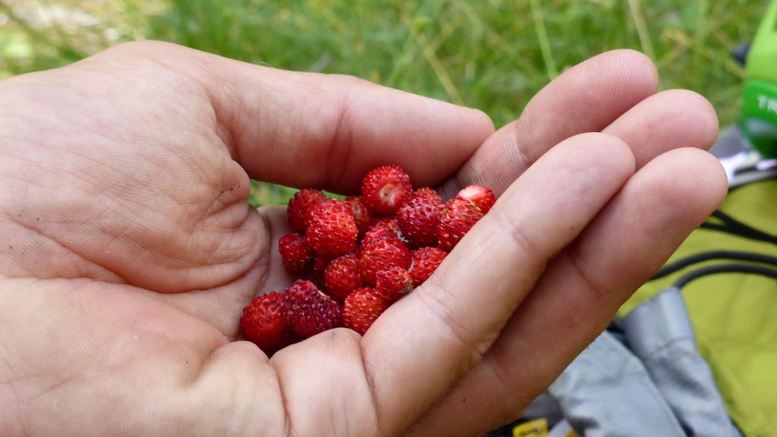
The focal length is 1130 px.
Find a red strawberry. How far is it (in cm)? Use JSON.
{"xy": [266, 322], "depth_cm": 20.9}
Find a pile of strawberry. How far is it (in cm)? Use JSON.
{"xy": [359, 254], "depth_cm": 22.0}
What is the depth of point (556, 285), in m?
0.193
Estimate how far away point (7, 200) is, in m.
0.190
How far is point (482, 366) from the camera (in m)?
0.200
